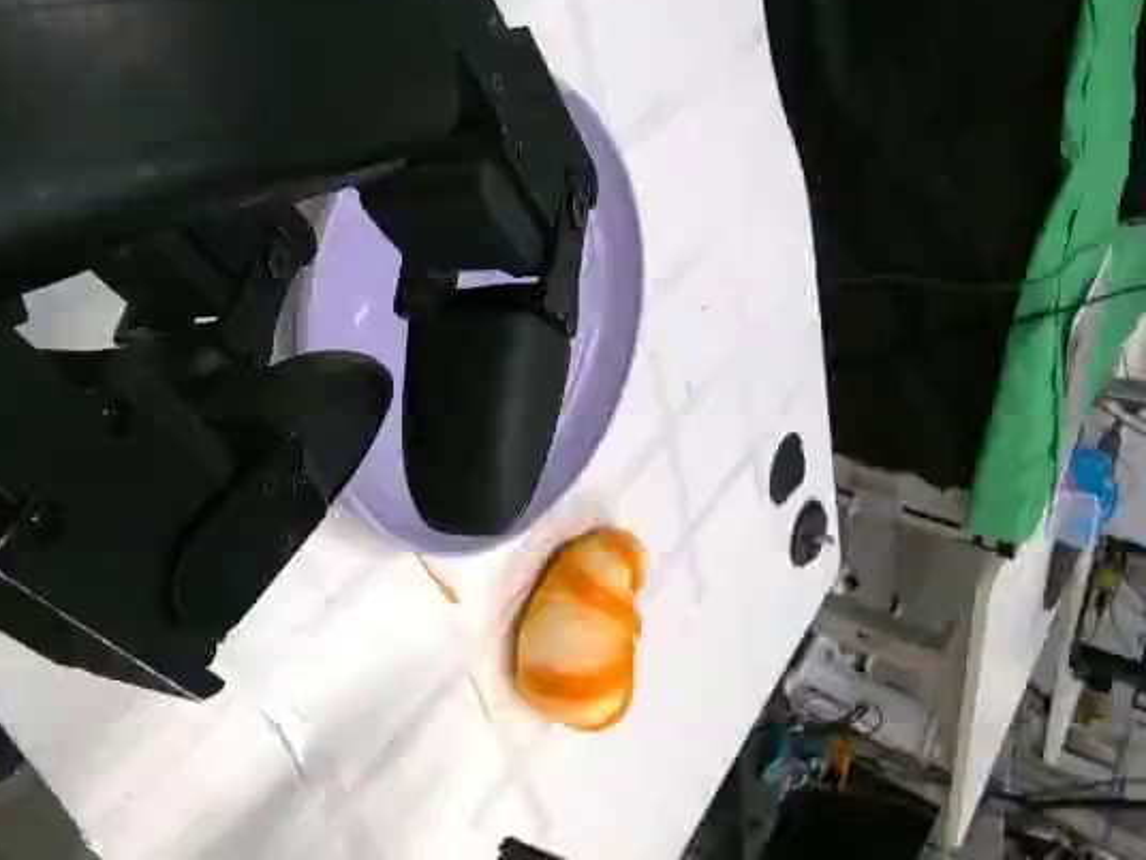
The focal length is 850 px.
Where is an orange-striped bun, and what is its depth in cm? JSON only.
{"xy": [578, 627], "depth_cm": 40.4}
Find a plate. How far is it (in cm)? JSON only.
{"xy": [610, 292], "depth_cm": 40.5}
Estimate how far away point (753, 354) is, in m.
0.563
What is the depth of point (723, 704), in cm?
61.0
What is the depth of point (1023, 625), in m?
1.109
